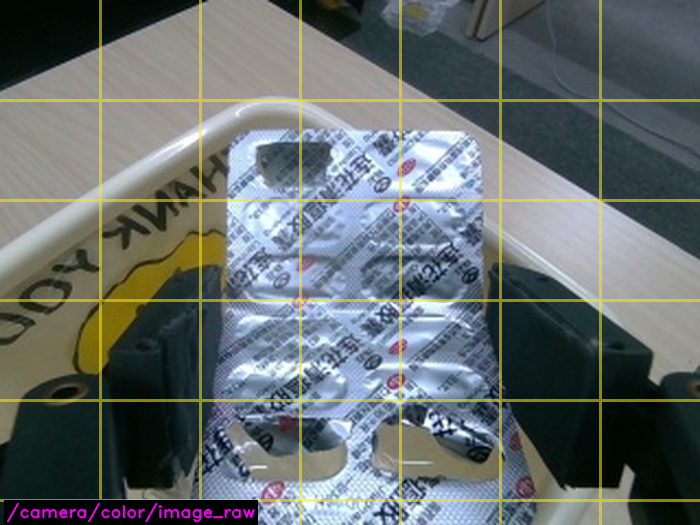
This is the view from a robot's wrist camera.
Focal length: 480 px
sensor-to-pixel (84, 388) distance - 6.1 centimeters
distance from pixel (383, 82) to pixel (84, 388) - 40.6 centimeters
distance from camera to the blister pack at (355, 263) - 9.4 centimeters
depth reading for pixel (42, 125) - 35.9 centimeters
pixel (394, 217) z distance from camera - 9.5 centimeters
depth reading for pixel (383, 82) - 42.1 centimeters
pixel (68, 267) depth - 15.0 centimeters
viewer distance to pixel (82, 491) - 4.6 centimeters
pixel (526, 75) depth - 146.5 centimeters
